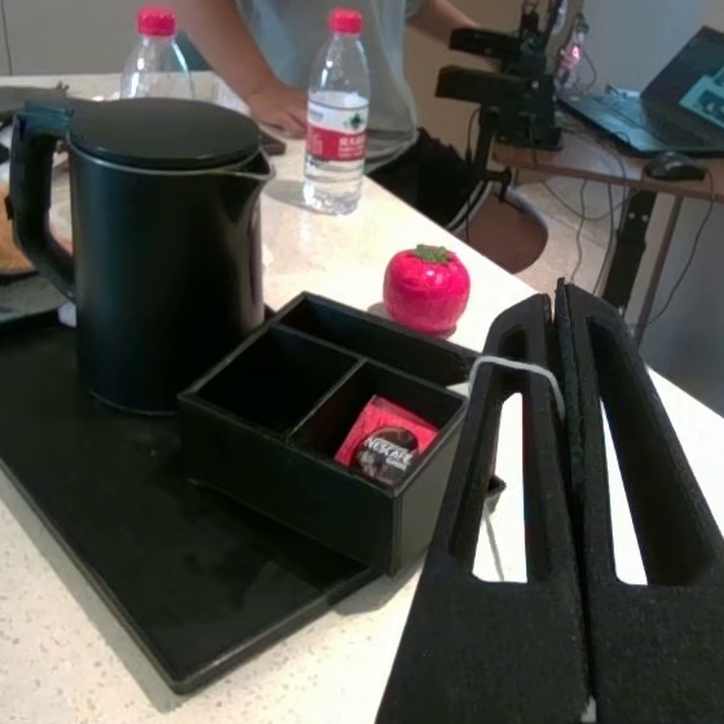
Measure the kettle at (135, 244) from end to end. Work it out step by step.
Physical size ≈ 21.3 cm
Edges: (125, 410), (145, 98)
Size in pixels = √((145 - 125)² + (410 - 98)²) = 313 px
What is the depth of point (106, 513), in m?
0.497
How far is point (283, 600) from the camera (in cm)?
46.2
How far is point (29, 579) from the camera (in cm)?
45.4
